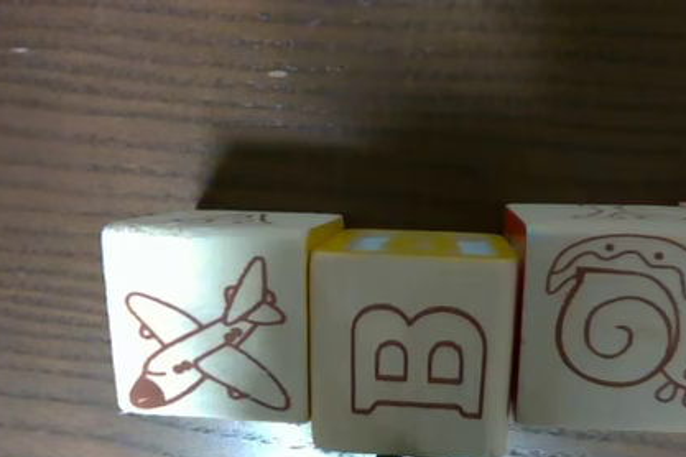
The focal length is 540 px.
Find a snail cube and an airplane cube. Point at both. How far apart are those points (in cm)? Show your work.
Snail cube: at (639, 273), depth ≈ 7.0 cm
Airplane cube: at (203, 268), depth ≈ 7.5 cm
Difference in the image plane ≈ 5.9 cm
Depth difference = 7.5 − 7.0 = 0.5 cm
Total distance = √(difference in the image plane² + depth difference²) = √(5.9² + 0.5²) = 5.9 cm
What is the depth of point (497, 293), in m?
0.072
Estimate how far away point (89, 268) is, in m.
0.109
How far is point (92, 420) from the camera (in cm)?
11.6
